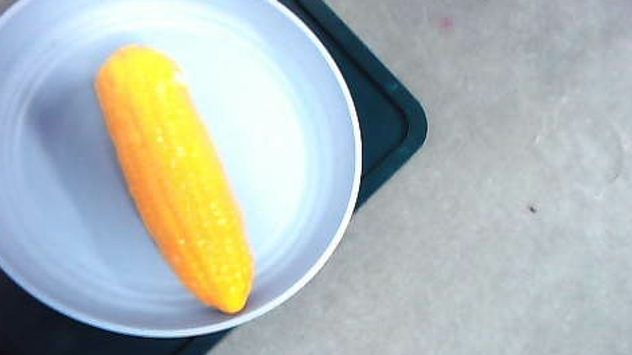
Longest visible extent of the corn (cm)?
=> 13.8
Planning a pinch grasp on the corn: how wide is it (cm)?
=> 4.5
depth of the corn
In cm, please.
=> 28.8
